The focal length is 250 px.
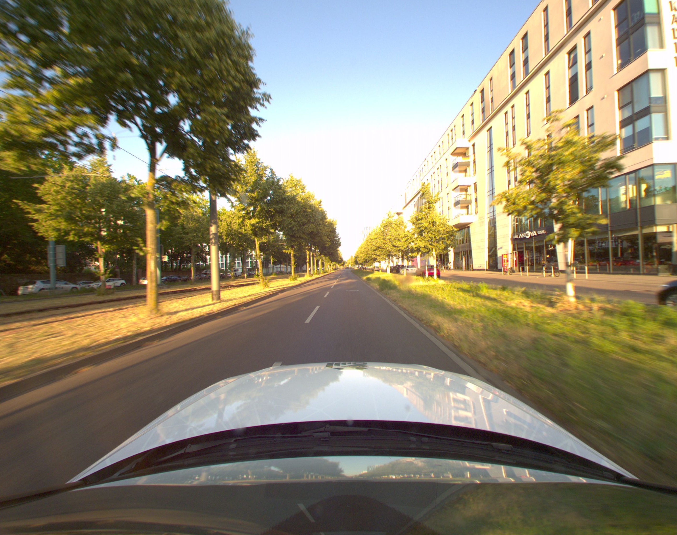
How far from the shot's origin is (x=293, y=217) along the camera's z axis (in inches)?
1091

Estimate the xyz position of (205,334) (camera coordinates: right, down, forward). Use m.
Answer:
(-3.26, 1.60, 6.00)

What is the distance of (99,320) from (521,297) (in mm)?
14072

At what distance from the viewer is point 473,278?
23358 mm

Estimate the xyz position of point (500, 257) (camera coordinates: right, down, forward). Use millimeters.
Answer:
(19685, -984, 31679)

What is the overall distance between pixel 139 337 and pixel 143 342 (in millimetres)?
264

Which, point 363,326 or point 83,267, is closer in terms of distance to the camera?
point 363,326

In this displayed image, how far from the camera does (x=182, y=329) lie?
6409mm

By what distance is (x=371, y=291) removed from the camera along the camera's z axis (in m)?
15.6

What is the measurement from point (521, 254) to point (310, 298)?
94.0 ft

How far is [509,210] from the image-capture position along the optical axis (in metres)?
7.64

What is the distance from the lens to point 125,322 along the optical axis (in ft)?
23.2

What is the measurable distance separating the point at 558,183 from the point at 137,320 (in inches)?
462

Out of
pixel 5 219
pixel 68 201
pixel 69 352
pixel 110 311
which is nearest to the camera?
pixel 69 352

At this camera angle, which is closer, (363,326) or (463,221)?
(363,326)

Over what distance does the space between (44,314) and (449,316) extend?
14.1 meters

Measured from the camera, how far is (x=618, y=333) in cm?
446

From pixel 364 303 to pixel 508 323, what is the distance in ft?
18.9

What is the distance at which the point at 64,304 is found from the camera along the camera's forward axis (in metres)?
13.4

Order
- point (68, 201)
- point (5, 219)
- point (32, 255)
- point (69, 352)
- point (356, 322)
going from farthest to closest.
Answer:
point (32, 255) → point (5, 219) → point (68, 201) → point (356, 322) → point (69, 352)

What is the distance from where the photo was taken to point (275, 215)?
18.5 m

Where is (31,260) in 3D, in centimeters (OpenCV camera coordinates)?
(-4238, -76, 3445)

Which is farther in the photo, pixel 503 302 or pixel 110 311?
pixel 110 311
